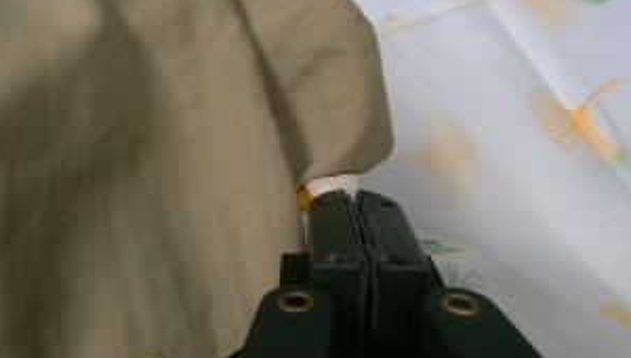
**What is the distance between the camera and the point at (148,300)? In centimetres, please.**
13.1 cm

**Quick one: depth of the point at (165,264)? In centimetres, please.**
13.6 cm

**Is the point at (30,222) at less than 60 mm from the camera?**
no

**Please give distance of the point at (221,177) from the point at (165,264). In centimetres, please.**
3.1 cm

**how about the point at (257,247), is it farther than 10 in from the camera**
no

